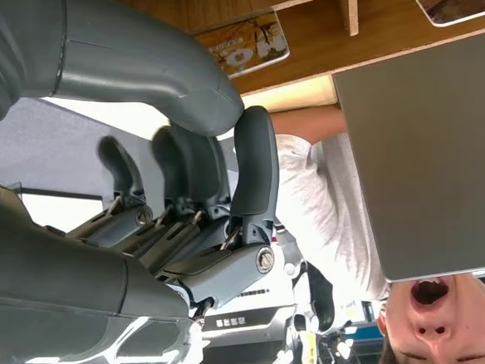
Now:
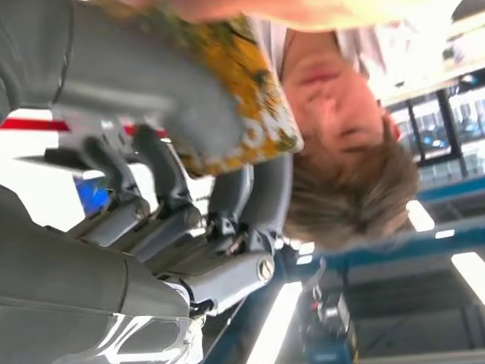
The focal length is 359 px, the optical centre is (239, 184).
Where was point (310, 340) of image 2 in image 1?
out of view
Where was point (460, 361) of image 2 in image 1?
out of view
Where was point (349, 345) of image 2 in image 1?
out of view
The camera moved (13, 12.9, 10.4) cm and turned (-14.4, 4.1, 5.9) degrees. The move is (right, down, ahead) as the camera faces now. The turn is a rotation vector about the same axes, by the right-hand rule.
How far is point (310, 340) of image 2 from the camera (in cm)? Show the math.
Match in image 1: out of view, so can't triangulate
Depth ≈ 207.1 cm
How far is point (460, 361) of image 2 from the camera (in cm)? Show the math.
Match in image 1: out of view, so can't triangulate
Depth ≈ 183.4 cm
